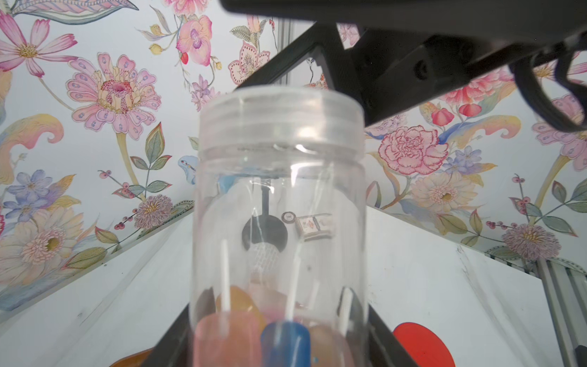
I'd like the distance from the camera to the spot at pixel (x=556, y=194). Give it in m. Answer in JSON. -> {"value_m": 0.531}
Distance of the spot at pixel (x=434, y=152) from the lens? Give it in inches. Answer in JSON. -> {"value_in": 24.6}
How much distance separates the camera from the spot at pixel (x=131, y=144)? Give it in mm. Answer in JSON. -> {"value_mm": 459}
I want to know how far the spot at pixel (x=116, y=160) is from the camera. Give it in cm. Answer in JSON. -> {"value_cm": 44.3}
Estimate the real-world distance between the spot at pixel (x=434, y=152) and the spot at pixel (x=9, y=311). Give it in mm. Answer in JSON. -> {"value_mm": 911}
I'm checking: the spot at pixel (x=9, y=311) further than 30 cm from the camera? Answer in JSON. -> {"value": true}
